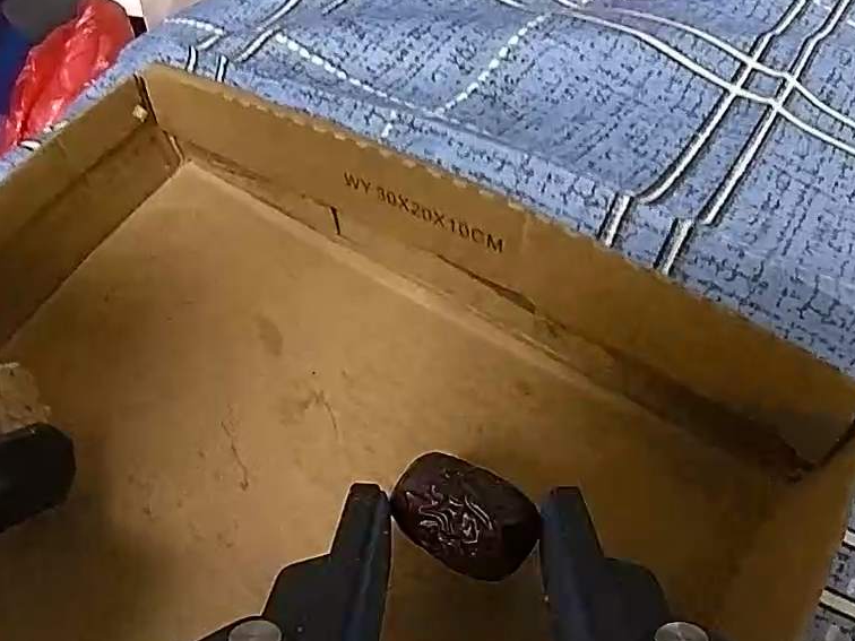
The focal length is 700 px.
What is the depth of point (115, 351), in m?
0.167
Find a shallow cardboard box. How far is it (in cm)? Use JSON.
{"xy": [251, 306], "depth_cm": 17.1}
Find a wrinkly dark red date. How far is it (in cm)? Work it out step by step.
Location: (458, 511)
Edge pixels: (436, 558), (493, 473)
Span in pixels = sqrt((493 - 436)^2 + (558 - 473)^2) = 102 px
Real span: about 1.9 cm
Depth = focal length * real span / span in pixels = 700 * 1.9 / 102 = 13.0 cm
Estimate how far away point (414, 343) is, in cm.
16.1
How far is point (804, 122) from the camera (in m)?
0.197
